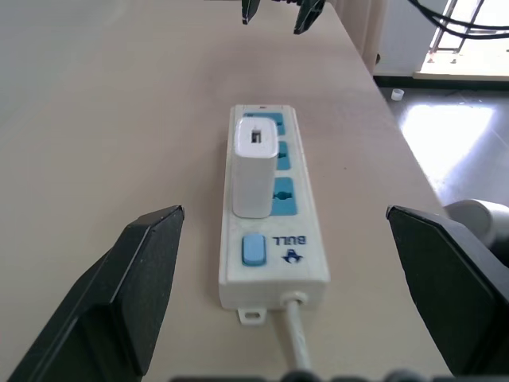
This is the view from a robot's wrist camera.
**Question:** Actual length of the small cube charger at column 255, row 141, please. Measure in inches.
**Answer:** 2.2 in

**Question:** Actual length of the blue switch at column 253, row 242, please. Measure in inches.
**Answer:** 0.7 in

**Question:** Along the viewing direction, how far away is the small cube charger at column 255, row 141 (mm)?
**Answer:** 160 mm

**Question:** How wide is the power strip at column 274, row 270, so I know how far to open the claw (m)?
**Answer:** 0.054 m

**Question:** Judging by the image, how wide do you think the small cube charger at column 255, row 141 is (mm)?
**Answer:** 21 mm

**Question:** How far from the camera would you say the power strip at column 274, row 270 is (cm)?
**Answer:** 16.1 cm

